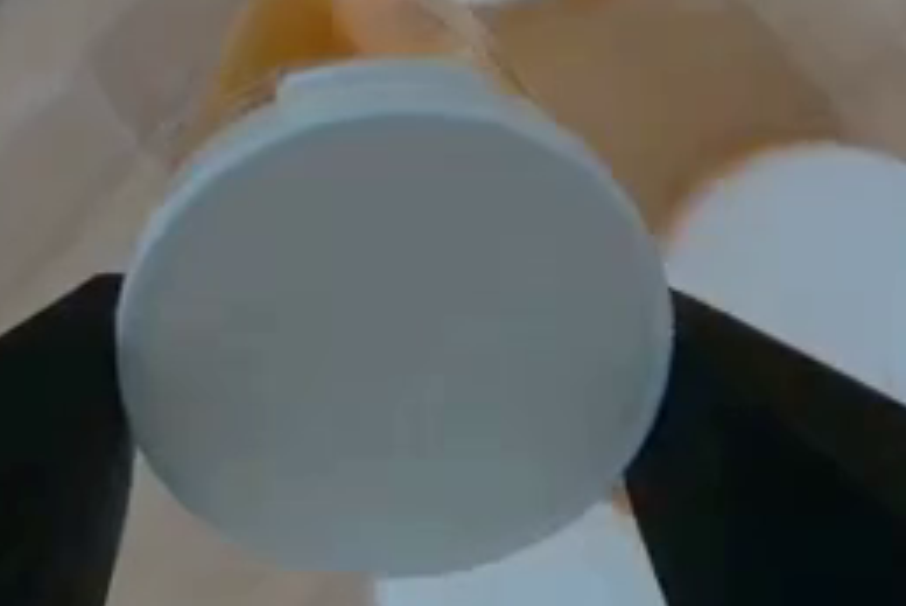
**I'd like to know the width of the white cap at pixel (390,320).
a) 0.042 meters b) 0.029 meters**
a)

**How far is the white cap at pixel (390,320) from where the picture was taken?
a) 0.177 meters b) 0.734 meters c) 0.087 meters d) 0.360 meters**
c)

